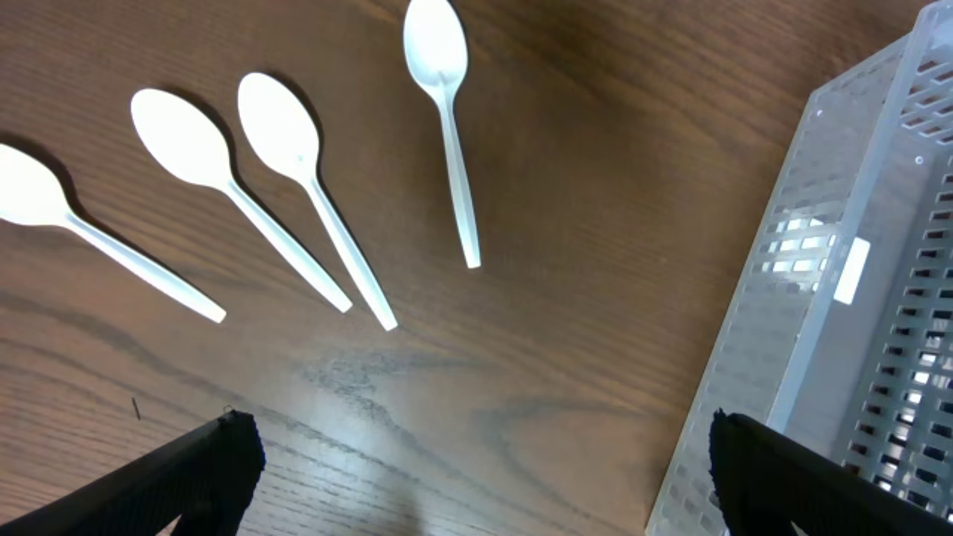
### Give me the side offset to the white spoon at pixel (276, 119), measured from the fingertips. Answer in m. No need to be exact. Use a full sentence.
The side-to-side move that centers the gripper on the white spoon at pixel (276, 119) is 0.12 metres left.

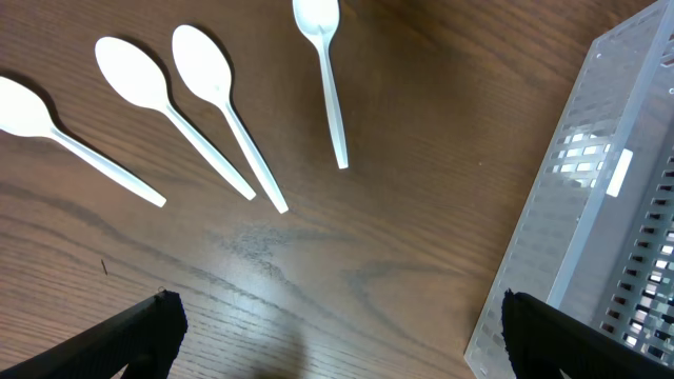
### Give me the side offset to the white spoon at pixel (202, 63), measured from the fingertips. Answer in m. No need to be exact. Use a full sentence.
The side-to-side move that centers the gripper on the white spoon at pixel (202, 63) is 0.11 metres left.

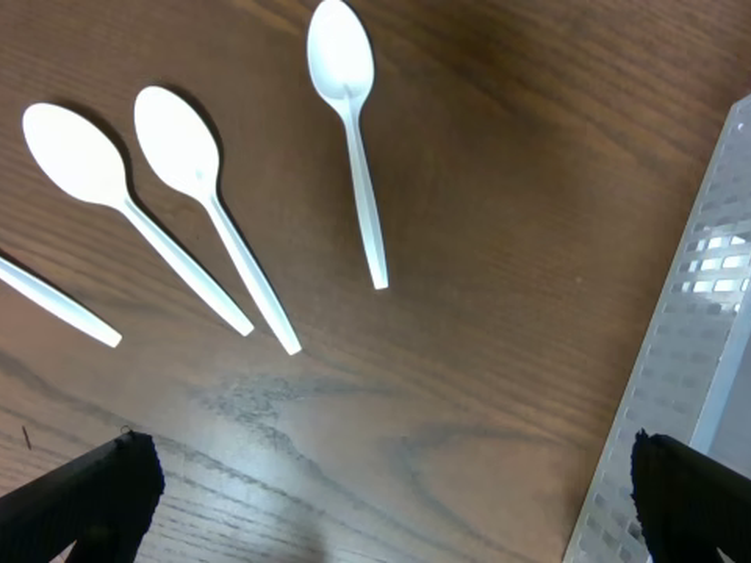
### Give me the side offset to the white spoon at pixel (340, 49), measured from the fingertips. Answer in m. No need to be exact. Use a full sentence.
The side-to-side move that centers the gripper on the white spoon at pixel (340, 49) is 0.03 metres left.

